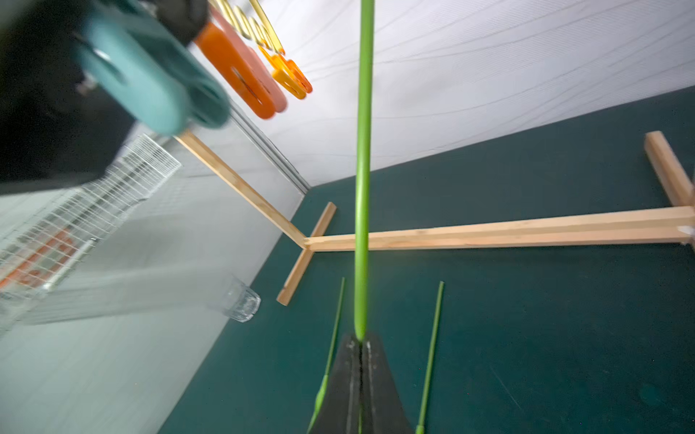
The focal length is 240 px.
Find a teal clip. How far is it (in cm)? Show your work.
Position in the image: (129, 51)
Endpoints: (119, 102), (178, 41)
Size in the image = √((178 − 119)² + (102 − 41)²) = 85 px
Actual size ≈ 2.1 cm
Distance from the camera = focal length × actual size / size in the image = 240 × 2.1 / 85 = 5.9 cm
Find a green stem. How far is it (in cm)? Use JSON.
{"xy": [438, 309], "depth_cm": 33.7}
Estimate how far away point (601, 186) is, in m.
0.327
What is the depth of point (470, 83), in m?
0.476
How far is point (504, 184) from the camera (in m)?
0.418
